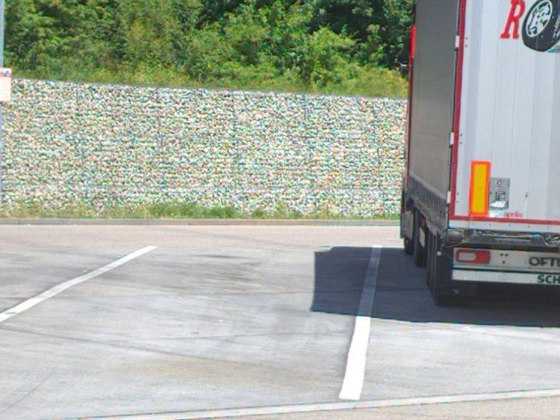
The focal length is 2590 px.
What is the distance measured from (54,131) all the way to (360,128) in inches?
322

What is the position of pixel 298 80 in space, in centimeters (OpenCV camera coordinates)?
(41, -282, 5683)

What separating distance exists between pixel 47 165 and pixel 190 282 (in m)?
18.8

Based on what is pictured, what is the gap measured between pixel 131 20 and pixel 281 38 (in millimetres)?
4005

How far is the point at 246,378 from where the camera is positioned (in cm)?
2025

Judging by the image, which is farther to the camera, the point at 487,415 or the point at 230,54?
the point at 230,54

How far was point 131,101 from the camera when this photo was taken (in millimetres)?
51196

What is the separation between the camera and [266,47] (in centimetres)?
5670

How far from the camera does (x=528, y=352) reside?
23.5 meters

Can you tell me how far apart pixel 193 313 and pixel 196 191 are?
1002 inches

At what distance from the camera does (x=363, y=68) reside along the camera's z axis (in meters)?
57.8

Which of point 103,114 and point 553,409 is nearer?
point 553,409

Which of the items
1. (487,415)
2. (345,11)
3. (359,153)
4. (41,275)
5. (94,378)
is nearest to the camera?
(487,415)

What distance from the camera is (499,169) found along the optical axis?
26.6m

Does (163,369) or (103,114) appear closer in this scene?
(163,369)

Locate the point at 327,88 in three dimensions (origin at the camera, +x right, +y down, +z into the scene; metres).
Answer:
(1.05, -2.66, 57.06)

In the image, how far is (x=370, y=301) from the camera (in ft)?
96.1

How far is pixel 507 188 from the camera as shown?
1046 inches

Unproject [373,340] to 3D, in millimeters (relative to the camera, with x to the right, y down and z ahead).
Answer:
(876, 1210, 24138)

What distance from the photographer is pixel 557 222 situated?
87.0ft

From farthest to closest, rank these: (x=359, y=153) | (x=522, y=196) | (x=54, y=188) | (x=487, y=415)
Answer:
1. (x=359, y=153)
2. (x=54, y=188)
3. (x=522, y=196)
4. (x=487, y=415)

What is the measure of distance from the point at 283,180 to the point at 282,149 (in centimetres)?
65

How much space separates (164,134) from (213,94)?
1621mm
